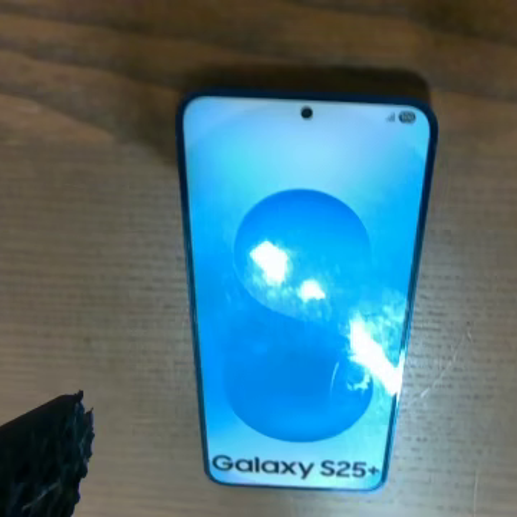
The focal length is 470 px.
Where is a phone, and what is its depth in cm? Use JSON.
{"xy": [305, 165], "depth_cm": 13.8}
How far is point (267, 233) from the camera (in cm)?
14.7
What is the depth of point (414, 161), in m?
0.14
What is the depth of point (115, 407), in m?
0.19
